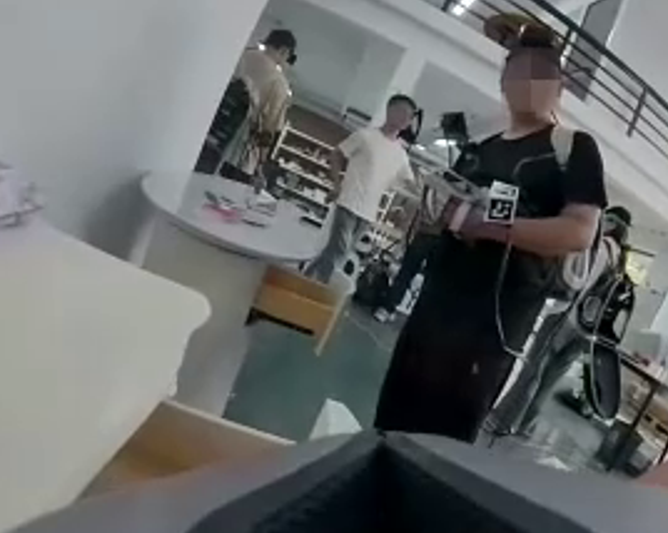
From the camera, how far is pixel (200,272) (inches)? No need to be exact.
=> 38 in
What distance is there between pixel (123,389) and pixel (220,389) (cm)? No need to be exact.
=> 100 cm
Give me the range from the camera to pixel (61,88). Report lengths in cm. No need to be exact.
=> 58 cm
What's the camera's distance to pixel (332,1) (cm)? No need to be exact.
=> 307 cm
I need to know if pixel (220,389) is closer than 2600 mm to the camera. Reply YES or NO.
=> YES
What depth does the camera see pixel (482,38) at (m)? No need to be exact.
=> 3.19 m
